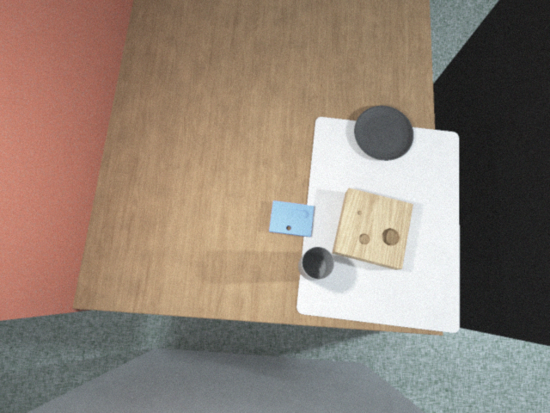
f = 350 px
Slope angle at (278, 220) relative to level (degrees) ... 0
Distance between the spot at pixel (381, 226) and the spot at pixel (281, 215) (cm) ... 28
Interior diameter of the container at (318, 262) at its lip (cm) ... 8
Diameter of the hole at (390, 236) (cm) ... 5
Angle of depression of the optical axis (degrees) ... 77
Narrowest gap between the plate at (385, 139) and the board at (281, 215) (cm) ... 23
